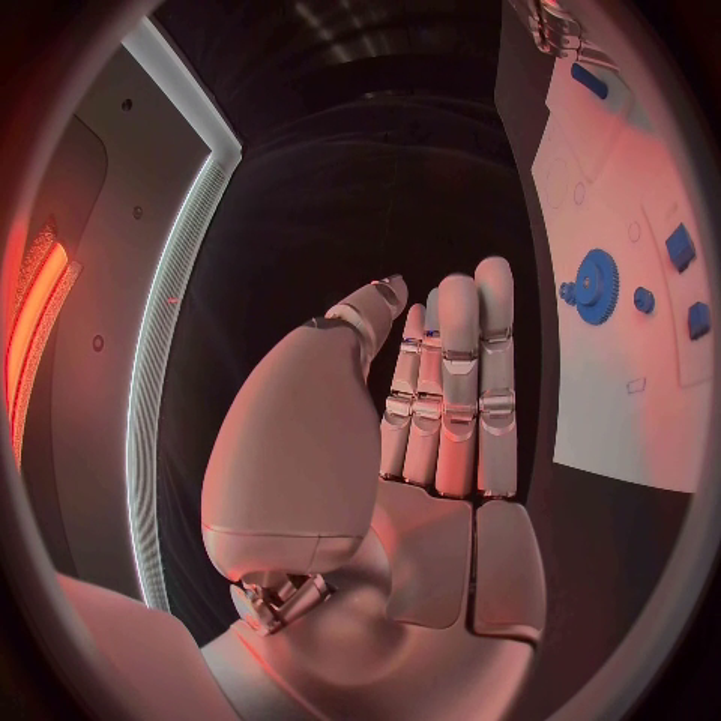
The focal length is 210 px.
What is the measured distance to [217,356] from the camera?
0.758 metres

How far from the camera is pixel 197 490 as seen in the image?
70.3cm

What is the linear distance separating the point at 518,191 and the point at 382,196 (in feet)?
1.609

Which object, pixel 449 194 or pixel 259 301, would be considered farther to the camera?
pixel 259 301

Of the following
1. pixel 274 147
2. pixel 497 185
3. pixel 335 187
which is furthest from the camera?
pixel 274 147

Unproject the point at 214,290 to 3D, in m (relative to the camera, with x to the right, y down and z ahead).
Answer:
(-0.738, -0.289, 0.834)

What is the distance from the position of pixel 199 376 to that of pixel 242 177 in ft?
3.263

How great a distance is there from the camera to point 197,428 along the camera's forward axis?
0.743 m

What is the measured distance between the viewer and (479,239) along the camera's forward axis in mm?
507

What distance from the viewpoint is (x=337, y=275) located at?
626 mm

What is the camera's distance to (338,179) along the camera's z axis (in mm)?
692

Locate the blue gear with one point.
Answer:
[597, 284]

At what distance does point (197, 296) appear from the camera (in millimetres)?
881

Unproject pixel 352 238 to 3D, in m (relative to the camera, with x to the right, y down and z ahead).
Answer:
(-0.036, -0.332, 0.631)

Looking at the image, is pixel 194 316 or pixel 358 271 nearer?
pixel 358 271

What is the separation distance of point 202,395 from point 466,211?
3.914ft

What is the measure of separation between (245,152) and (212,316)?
106.8 cm

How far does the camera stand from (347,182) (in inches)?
26.64
